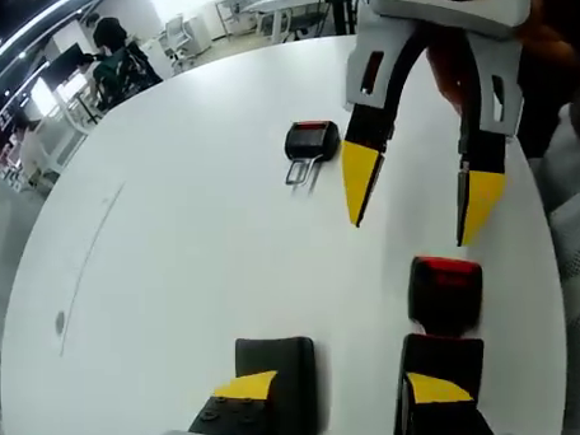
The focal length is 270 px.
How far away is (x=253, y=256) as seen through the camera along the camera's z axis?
230 mm

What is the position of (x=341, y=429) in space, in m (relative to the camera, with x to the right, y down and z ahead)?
(0.028, 0.138, 0.135)

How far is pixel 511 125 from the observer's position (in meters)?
0.102

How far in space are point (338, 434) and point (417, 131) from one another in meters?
0.293

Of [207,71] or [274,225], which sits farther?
[207,71]

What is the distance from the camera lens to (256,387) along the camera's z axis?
8.6cm

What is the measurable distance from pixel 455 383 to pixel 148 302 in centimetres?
27.2

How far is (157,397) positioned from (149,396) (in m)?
0.011

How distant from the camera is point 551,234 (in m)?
0.162

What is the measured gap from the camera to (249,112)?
372 millimetres

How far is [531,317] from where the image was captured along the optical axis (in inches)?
5.05

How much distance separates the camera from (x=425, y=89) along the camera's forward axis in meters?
0.305

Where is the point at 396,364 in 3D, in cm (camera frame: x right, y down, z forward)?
(6.8, 9.7, 14.9)

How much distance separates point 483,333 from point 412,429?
12.5cm

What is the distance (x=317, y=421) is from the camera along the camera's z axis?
0.140 metres

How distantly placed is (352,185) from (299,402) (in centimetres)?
13.2

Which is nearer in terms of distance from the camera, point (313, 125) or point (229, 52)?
point (313, 125)

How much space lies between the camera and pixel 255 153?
12.19 inches

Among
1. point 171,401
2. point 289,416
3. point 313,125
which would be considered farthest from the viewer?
point 313,125

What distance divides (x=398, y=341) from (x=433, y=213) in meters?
0.111

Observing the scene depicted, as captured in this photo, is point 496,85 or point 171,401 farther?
point 171,401

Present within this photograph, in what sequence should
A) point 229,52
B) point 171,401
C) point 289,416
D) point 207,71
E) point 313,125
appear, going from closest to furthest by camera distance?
point 289,416
point 171,401
point 313,125
point 207,71
point 229,52

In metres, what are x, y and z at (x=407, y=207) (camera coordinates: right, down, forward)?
(0.099, -0.009, 0.212)
